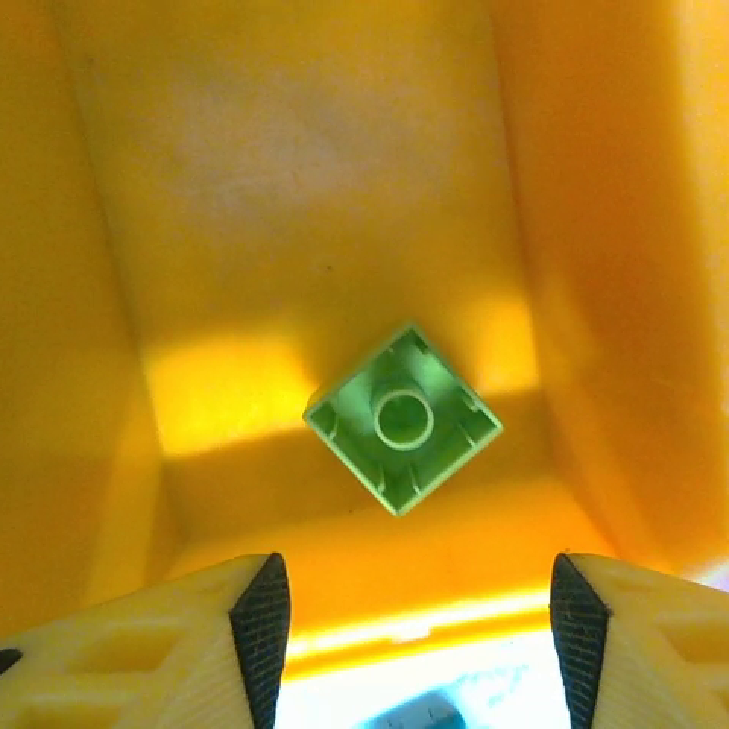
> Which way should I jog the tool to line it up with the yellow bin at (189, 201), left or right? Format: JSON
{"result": "left"}
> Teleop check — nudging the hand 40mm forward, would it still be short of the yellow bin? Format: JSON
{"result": true}
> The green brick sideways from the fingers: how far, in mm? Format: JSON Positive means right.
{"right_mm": -4}
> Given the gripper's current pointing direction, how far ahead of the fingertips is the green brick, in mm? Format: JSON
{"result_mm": 44}
